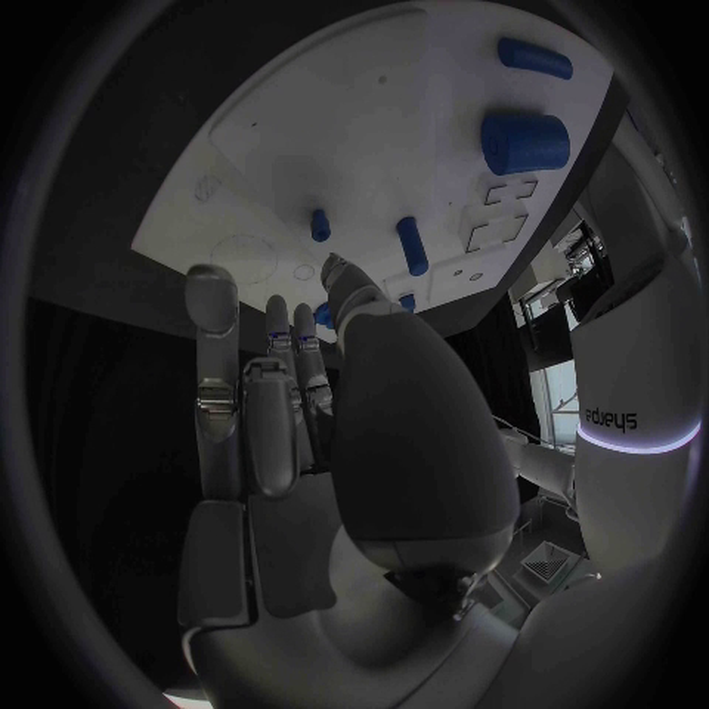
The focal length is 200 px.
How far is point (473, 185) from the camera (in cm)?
12.7
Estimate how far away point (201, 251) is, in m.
0.130
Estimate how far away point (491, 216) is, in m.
0.140
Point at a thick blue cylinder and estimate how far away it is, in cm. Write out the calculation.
Position in the image: (406, 229)
Opposite edges: (404, 219), (420, 273)
Apparent span = sqrt((420 - 404)^2 + (273 - 219)^2) = 56 px
Real span: about 3.8 cm
Distance from the camera = focal length * real span / apparent span = 200 * 3.8 / 56 = 13.6 cm
